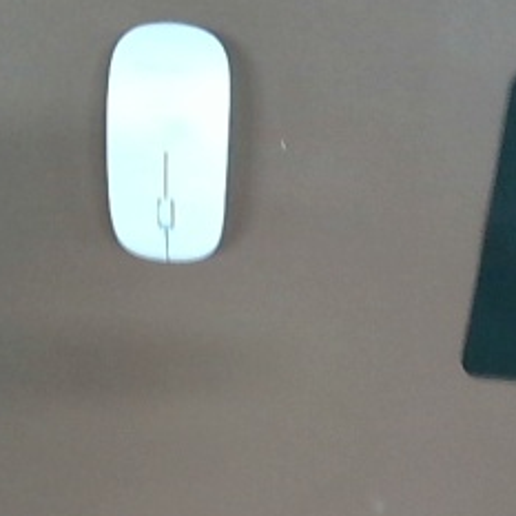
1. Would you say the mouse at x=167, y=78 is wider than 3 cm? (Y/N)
Y
